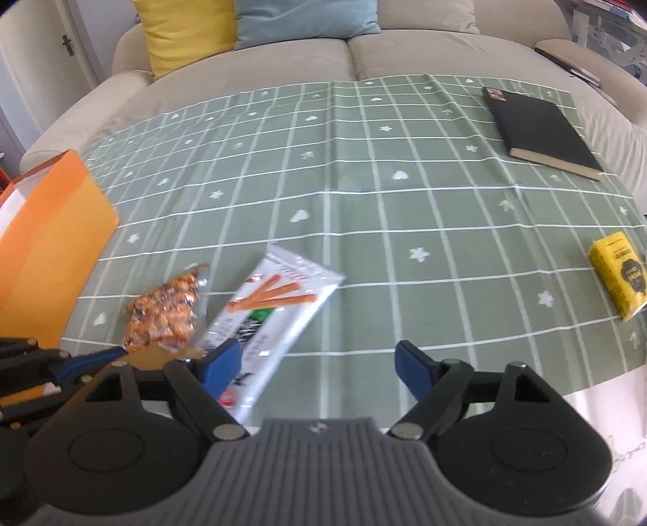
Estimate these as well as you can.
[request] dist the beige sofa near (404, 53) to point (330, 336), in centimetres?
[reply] The distance is about 63.2 centimetres.
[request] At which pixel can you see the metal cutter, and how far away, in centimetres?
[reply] No metal cutter in view, so I can't say.
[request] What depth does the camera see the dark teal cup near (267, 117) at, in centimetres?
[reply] I don't see a dark teal cup.
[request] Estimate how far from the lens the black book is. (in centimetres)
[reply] 29.1 centimetres.
